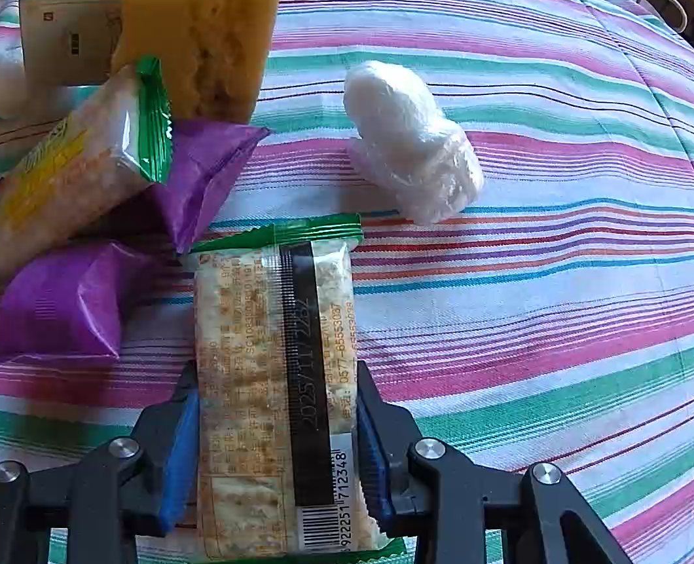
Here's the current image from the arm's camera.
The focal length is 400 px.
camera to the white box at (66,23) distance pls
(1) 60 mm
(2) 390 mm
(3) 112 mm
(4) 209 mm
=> 3
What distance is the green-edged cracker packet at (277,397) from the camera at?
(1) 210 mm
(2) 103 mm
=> 2
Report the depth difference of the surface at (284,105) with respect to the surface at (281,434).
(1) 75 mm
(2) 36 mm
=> 1
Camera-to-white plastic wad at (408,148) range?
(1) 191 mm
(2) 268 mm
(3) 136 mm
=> 3
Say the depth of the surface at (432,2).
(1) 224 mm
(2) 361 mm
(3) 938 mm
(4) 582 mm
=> 1
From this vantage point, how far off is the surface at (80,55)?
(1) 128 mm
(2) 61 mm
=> 1
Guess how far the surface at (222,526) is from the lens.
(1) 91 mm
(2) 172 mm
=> 1
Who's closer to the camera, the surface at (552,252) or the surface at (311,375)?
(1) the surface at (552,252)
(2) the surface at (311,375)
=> 2
